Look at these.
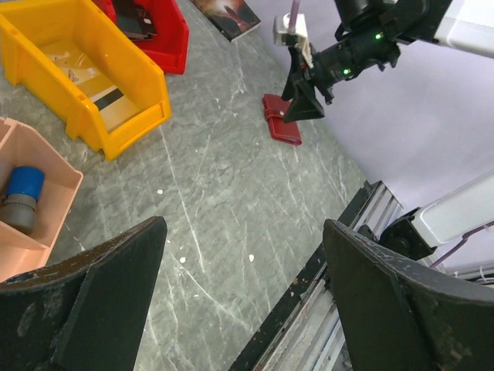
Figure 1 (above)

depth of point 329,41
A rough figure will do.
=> 69 cm
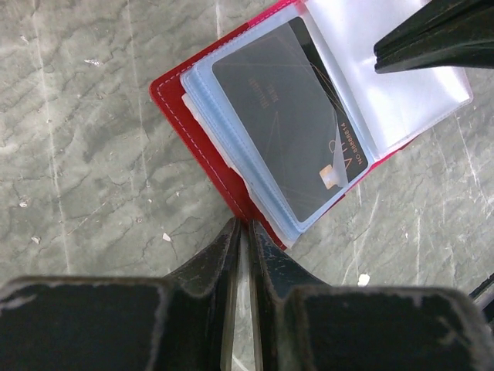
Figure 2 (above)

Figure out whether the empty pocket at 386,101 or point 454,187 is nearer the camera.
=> The empty pocket at 386,101
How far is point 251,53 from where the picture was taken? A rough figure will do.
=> 13 cm
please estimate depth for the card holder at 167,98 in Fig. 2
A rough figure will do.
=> 12 cm
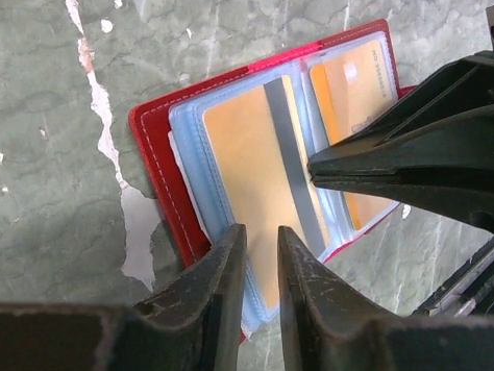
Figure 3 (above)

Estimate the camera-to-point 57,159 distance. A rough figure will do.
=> 13 cm
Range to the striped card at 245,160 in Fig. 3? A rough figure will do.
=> 16 cm
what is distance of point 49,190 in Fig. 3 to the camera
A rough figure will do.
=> 13 cm
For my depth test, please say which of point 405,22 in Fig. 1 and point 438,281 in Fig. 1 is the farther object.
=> Point 405,22 in Fig. 1
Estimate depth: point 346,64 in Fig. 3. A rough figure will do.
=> 19 cm
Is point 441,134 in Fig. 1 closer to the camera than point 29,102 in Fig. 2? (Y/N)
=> N
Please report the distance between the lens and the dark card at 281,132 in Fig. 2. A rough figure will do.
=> 14 cm
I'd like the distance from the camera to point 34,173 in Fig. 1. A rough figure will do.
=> 30 cm
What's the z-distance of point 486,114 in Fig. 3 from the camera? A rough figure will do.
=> 11 cm
